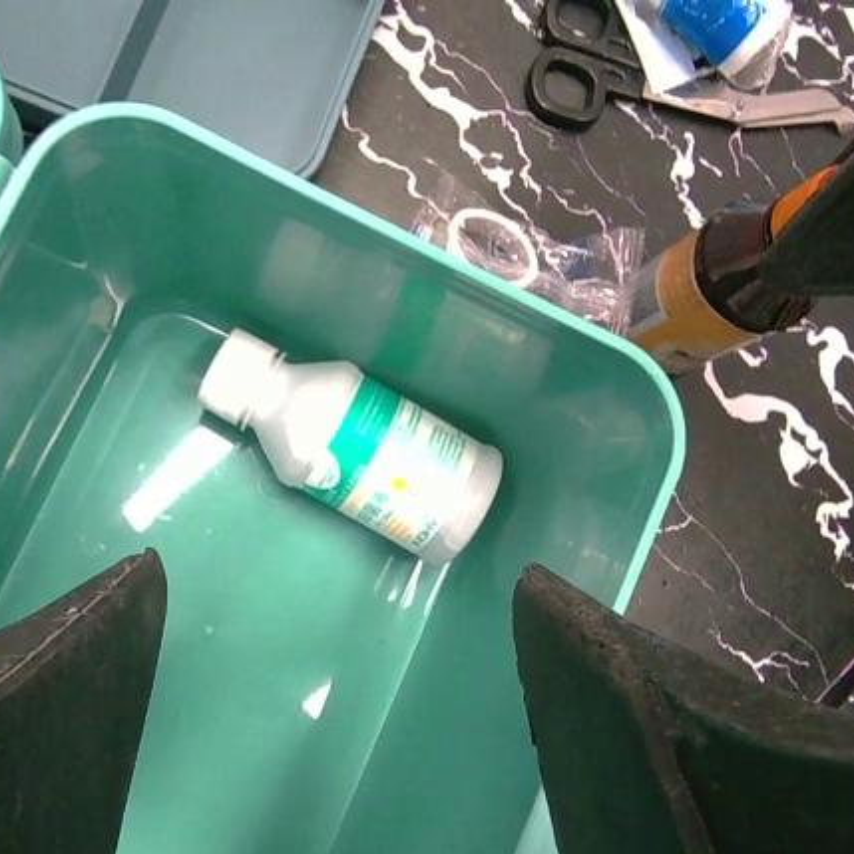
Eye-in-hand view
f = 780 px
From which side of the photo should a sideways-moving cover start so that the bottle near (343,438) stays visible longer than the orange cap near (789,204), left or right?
right
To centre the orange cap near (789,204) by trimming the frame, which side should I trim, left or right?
left
